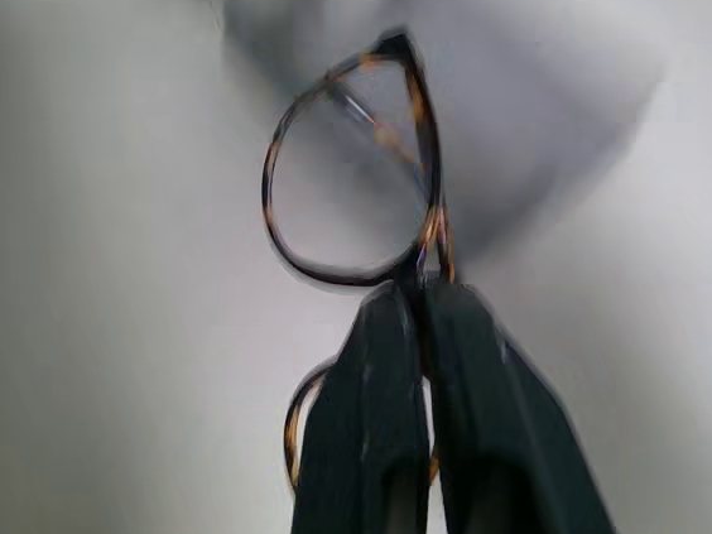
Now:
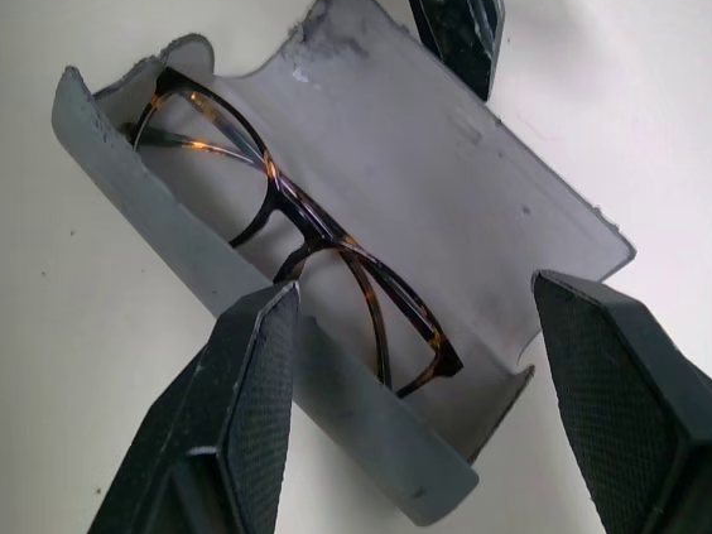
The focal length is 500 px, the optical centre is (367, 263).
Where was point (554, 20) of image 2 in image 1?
out of view
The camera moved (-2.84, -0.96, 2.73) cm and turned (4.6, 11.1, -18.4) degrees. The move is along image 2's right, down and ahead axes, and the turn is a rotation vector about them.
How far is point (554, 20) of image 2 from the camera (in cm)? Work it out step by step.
Match in image 1: out of view, so can't triangulate
Estimated depth: about 29.2 cm
